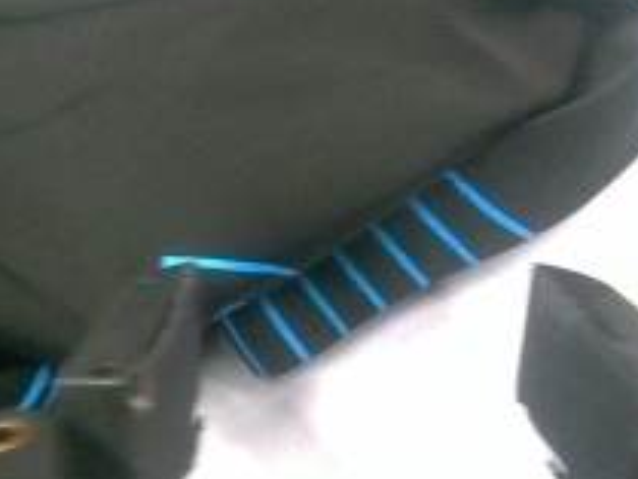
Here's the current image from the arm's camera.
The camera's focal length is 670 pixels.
Input: Locate the black garment and estimate the distance from the camera (cm).
Output: [111, 114], 20.7 centimeters
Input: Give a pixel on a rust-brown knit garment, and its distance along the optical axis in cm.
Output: not in frame
